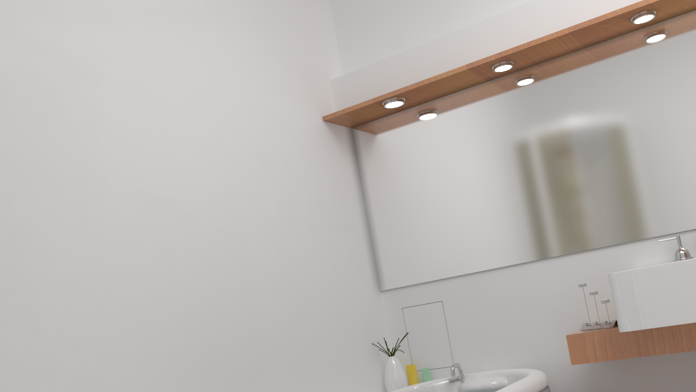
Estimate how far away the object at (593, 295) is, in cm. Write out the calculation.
Endpoints: (585, 283), (585, 330)
True size ≈ 19.9 cm
Apparent size = 330 - 283 = 47 px
Focal length ≈ 690 px
Depth = focal length × true size / apparent size = 690 × 19.9 / 47 = 292.1 cm
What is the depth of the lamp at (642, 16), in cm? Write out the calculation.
Endpoints: (631, 21), (655, 11)
True size ≈ 10.7 cm
Apparent size = √((655 - 631)² + (21 - 11)²) = 26 px
Depth = focal length × true size / apparent size = 690 × 10.7 / 26 = 284.0 cm
